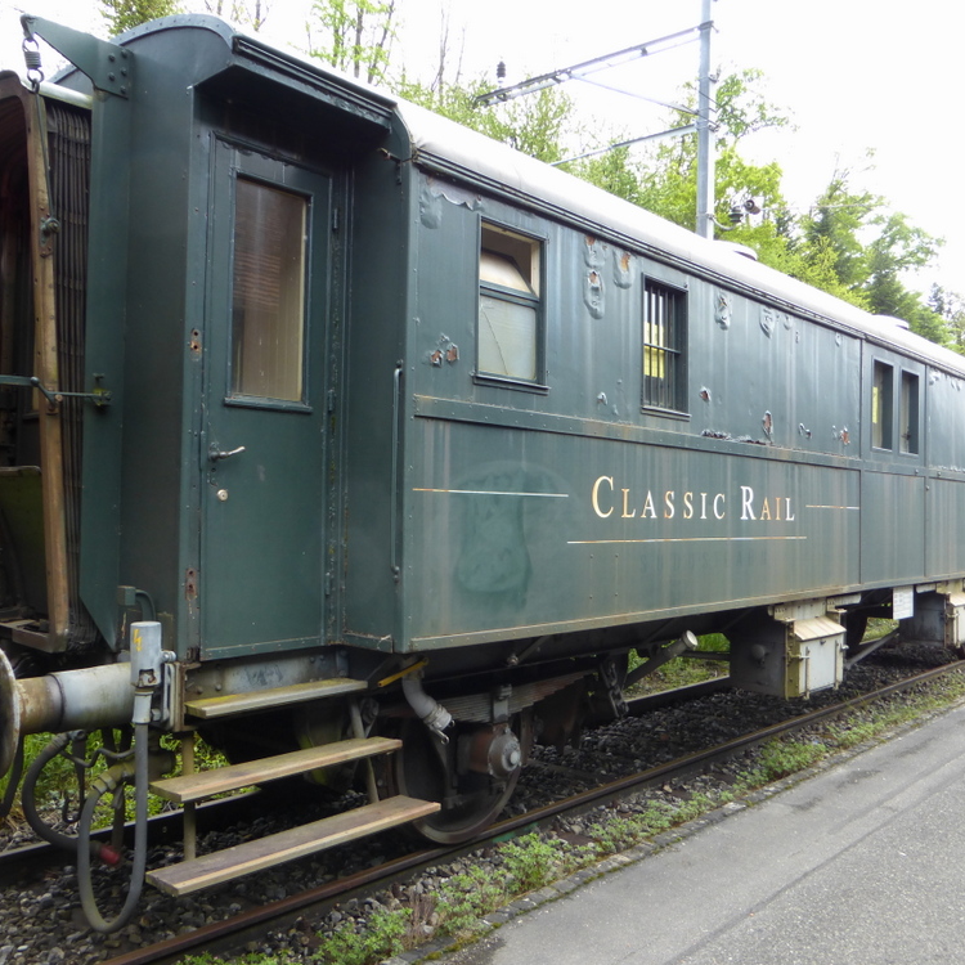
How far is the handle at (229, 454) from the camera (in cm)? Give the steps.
Opposite edges: (208, 456), (245, 450)
Real span ≈ 14.4 cm
Span in the image = √((245 - 208)² + (456 - 450)²) = 37 px
Focal length ≈ 930 px
Depth = focal length × real span / span in the image = 930 × 14.4 / 37 = 361.9 cm
